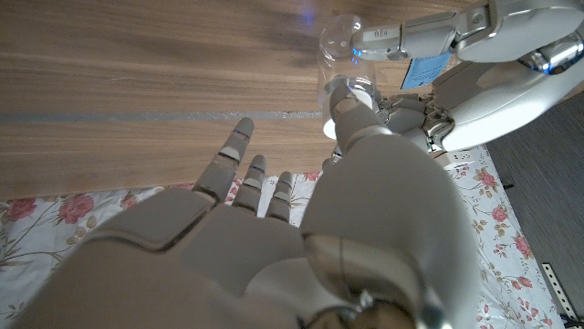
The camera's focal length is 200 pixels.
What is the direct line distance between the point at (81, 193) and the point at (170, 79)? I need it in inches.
15.9 in.

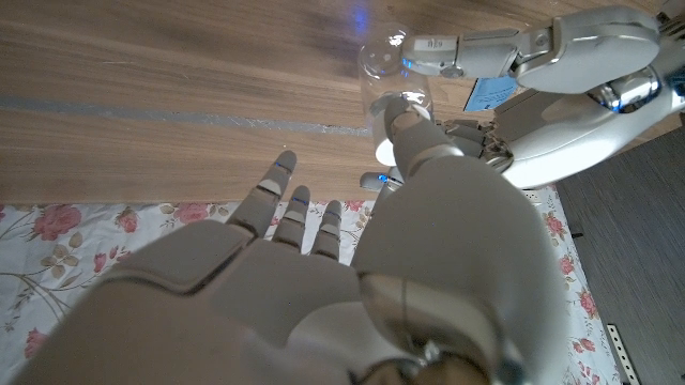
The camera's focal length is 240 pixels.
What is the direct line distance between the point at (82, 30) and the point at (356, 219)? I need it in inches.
20.9 in.

